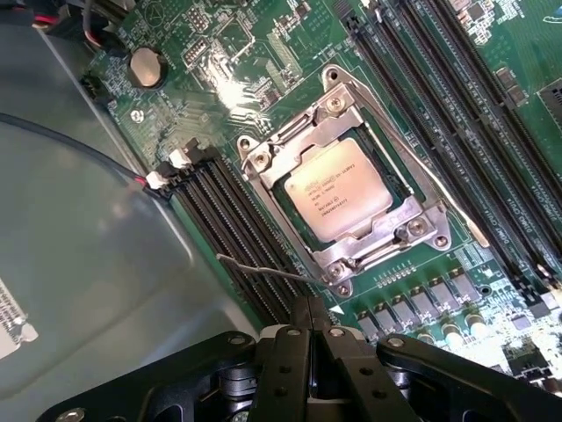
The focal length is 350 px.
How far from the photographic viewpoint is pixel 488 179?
151 mm

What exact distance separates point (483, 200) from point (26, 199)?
198 mm

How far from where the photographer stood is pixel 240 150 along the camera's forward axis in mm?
188

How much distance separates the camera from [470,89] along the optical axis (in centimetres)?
14.7

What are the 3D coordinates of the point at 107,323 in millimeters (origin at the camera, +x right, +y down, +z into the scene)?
(-73, 45, 144)

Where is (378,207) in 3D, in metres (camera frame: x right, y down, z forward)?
(0.047, -0.004, 0.166)

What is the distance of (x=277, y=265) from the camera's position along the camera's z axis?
0.197 metres

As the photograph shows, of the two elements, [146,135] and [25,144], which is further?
[146,135]

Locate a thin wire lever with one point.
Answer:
[268,270]

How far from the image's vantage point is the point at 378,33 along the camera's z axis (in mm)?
151

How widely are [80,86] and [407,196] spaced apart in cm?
19.4

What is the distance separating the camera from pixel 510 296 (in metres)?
0.164

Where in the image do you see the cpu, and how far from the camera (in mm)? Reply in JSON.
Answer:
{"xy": [338, 188], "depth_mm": 169}

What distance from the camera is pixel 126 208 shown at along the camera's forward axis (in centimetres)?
18.6

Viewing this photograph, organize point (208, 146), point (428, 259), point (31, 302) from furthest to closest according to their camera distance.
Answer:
point (208, 146) > point (428, 259) > point (31, 302)

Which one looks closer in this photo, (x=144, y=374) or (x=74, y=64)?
(x=144, y=374)

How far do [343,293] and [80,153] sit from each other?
0.159 m

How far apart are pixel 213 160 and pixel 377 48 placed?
99mm

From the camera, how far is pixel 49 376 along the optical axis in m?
0.117
